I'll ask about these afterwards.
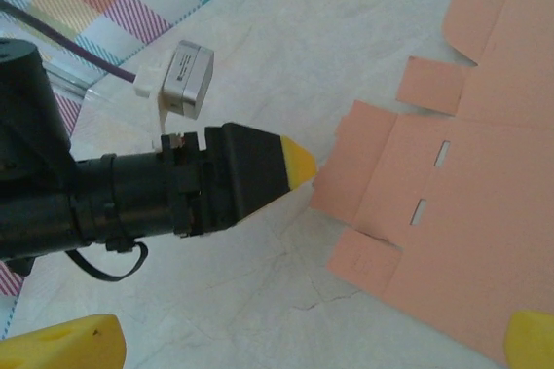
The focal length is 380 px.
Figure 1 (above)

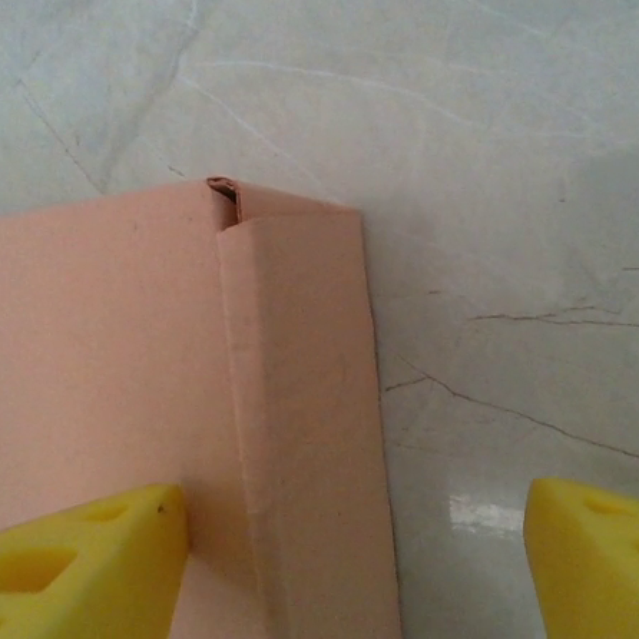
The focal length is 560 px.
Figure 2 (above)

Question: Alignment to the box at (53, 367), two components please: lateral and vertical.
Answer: Move 2.2 in left and 0.6 in up to align with the box at (53, 367).

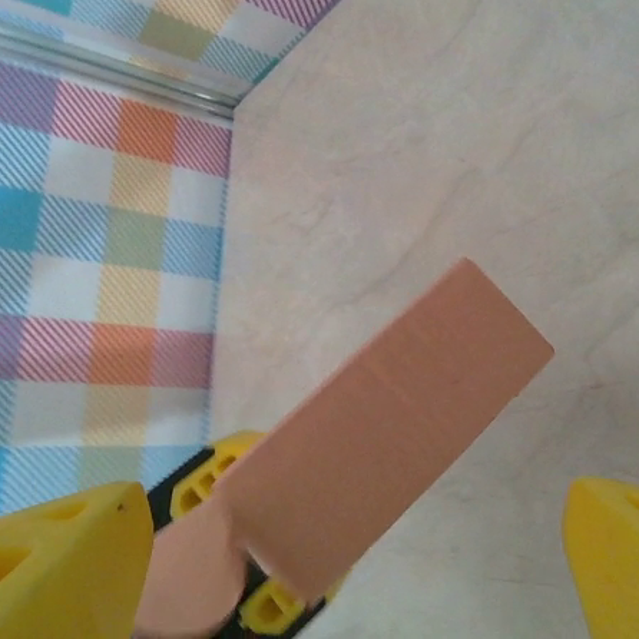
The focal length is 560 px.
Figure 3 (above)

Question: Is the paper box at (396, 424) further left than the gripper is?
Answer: No

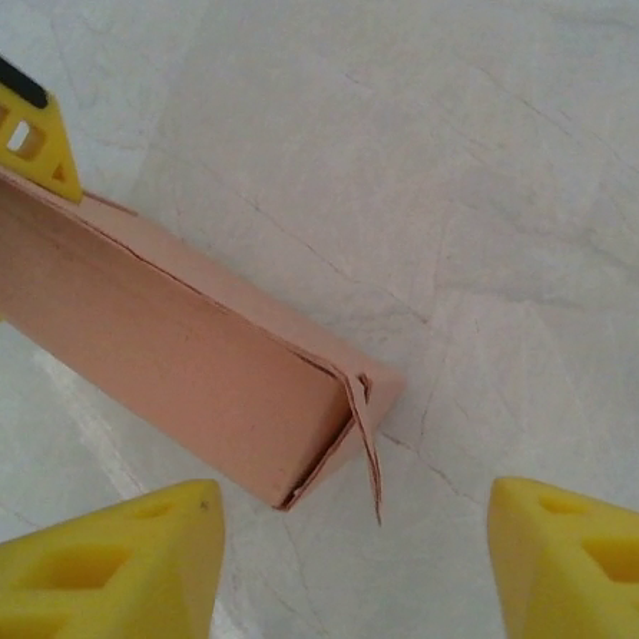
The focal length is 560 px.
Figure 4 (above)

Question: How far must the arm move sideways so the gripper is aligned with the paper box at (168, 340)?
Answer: Maybe 1.9 in left.

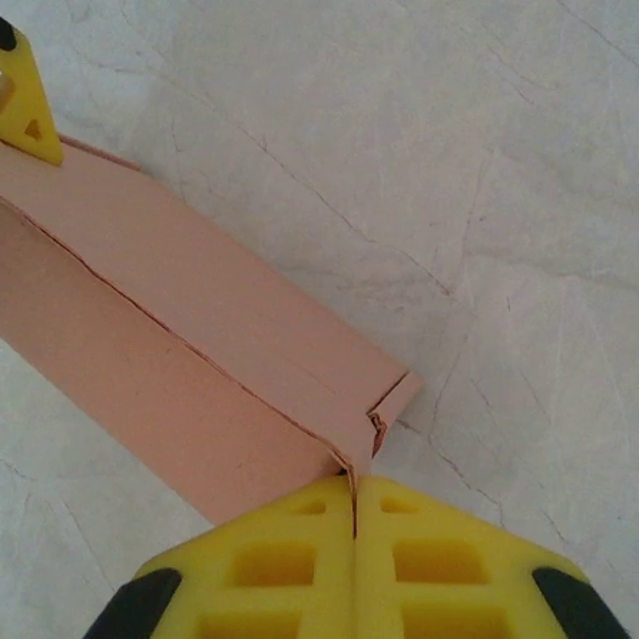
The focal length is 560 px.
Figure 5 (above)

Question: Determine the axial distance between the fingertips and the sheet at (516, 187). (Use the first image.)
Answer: Close to 5.6 in.

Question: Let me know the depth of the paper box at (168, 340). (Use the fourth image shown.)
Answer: Looks like 5.9 in.

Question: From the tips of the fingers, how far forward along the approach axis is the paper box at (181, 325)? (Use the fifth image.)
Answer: Around 0.9 in forward.

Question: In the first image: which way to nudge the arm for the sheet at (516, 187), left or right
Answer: Looks like right.

